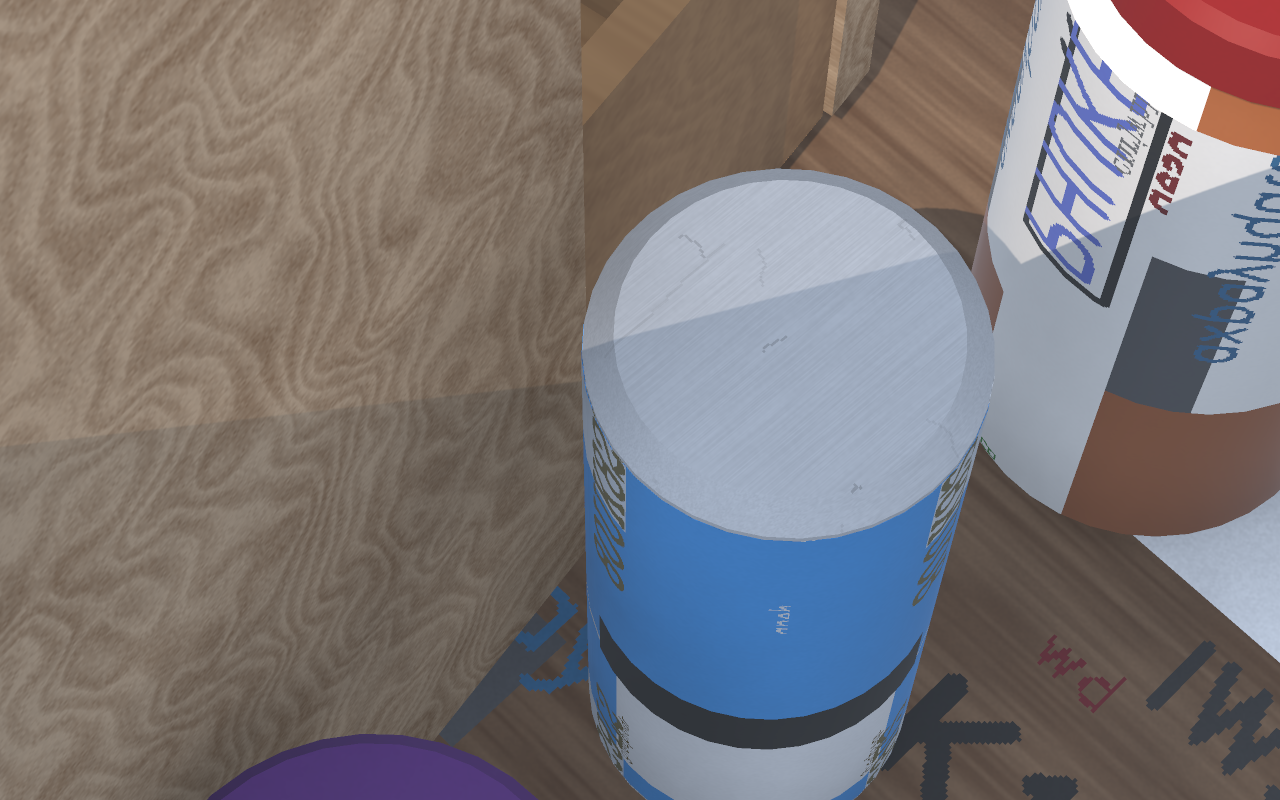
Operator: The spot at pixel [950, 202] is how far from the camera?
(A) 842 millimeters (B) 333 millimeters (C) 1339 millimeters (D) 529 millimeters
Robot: (D)
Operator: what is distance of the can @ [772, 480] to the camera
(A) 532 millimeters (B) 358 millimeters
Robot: (B)
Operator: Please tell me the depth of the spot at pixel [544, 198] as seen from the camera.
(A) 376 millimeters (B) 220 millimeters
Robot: (A)
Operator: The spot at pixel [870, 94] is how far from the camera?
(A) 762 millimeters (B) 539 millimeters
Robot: (B)
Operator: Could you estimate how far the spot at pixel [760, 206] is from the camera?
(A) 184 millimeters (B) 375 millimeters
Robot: (B)
